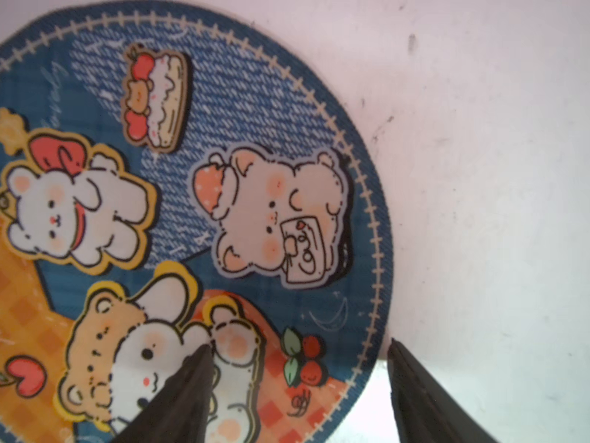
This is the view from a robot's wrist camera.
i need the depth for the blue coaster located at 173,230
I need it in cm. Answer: 9.4 cm
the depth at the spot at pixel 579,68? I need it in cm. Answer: 8.8 cm
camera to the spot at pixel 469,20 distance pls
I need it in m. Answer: 0.086 m
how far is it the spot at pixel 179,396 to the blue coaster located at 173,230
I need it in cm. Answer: 5.1 cm
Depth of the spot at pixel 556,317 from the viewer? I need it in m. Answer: 0.098 m
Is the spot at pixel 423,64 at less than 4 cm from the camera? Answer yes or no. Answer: no
